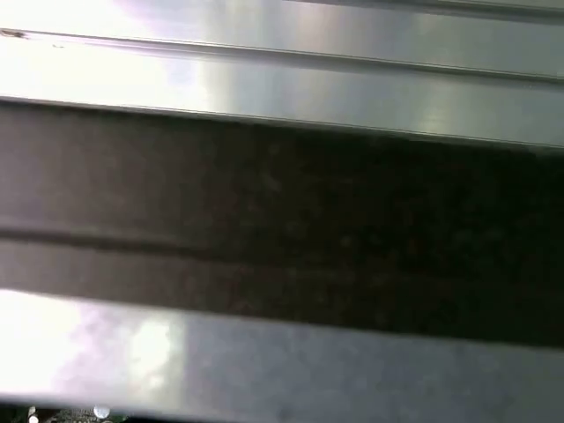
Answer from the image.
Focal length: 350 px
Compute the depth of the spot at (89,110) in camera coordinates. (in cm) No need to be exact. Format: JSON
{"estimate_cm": 20}
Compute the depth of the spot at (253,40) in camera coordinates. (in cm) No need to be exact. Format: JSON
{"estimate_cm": 20}
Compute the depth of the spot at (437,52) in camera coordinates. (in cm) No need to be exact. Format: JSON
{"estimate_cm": 20}
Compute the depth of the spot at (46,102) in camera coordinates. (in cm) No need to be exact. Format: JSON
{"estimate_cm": 20}
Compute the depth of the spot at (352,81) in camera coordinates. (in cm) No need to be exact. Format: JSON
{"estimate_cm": 20}
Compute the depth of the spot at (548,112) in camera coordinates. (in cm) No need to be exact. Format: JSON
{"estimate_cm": 19}
